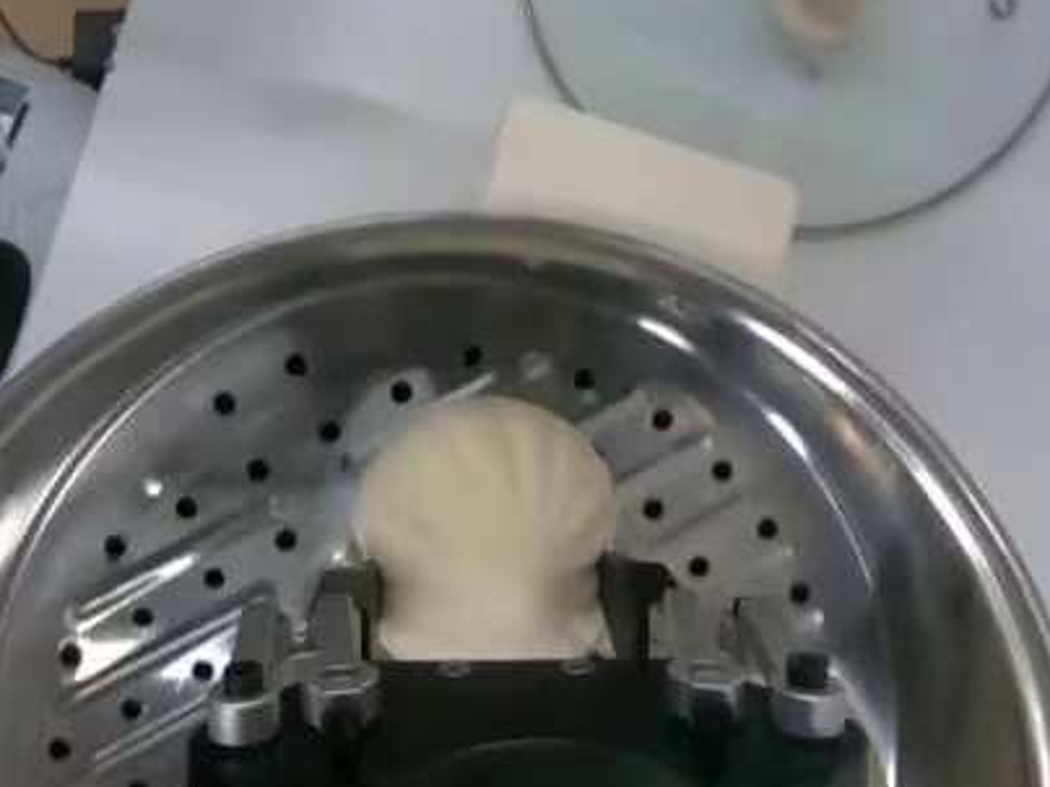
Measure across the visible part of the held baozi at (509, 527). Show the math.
True span ≈ 7.0 cm
Opposite edges: (354, 527), (617, 527)
Apparent span = 617 - 354 = 263 px
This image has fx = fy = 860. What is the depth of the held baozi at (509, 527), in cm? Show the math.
Depth = focal length × true span / apparent span = 860 × 7.0 / 263 = 22.9 cm
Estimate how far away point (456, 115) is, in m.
0.411
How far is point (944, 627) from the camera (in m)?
0.220
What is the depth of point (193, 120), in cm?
41.2
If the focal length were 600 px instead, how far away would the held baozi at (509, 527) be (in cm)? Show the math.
Depth = focal length × true span / apparent span = 600 × 7.0 / 263 = 16.0 cm
